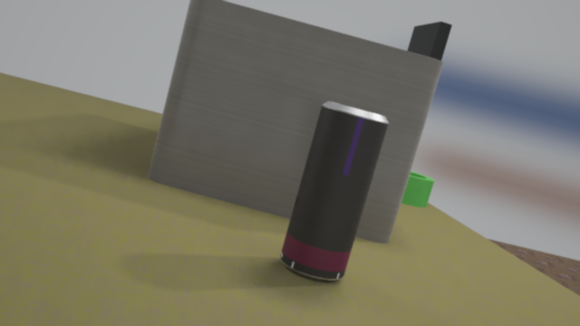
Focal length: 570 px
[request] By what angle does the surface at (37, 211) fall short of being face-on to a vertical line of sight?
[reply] 0 deg.
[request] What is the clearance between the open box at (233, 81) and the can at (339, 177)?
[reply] 13 cm.
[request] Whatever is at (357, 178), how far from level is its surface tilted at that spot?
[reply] 90 deg.
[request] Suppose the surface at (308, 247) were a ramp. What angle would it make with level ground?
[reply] 90 deg.
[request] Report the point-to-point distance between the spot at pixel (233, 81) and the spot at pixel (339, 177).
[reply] 23 cm.
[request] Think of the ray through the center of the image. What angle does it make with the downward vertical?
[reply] 83 deg.
